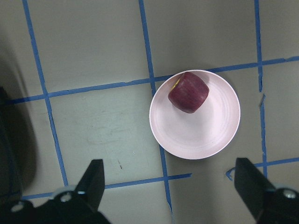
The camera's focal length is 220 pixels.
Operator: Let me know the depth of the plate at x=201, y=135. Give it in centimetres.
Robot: about 49.7 centimetres
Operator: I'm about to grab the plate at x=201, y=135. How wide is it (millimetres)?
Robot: about 195 millimetres
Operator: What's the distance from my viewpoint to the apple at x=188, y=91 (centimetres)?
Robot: about 40.9 centimetres
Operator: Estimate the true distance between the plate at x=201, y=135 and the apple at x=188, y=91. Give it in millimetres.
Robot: about 136 millimetres
